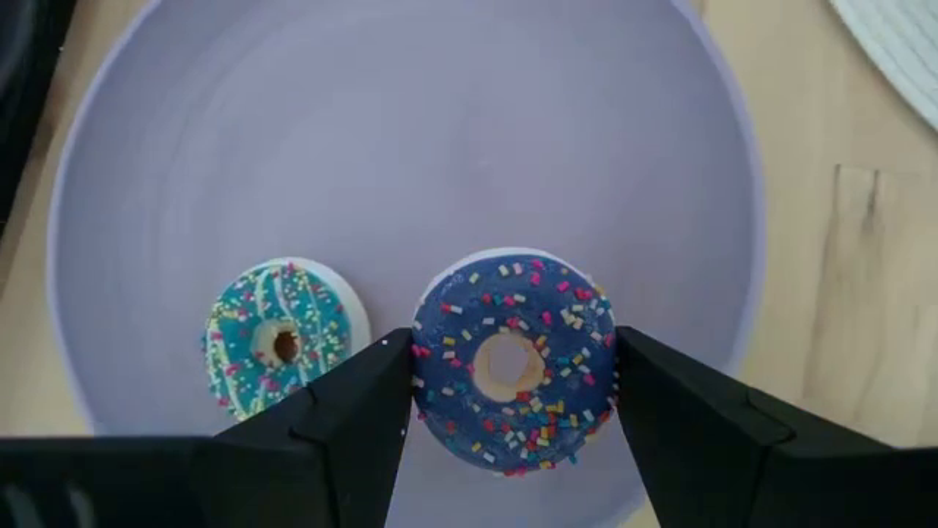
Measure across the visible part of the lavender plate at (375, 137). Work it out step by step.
Physical span ≈ 18.3 cm
Edge pixels: (52, 217), (761, 217)
Span in pixels = 761 - 52 = 709 px
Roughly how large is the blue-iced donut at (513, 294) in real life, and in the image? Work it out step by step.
Physical span ≈ 4.4 cm
Edge pixels: (514, 250), (514, 474)
Span in pixels = 474 - 250 = 224 px
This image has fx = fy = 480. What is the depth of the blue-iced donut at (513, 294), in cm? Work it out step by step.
Depth = focal length * physical span / span in pixels = 480 * 4.4 / 224 = 9.4 cm
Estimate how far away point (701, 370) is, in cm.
8.1
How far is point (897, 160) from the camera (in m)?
0.129
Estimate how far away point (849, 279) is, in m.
0.127
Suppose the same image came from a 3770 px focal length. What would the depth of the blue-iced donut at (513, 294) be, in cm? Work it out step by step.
Depth = focal length * physical span / span in pixels = 3770 * 4.4 / 224 = 74.1 cm
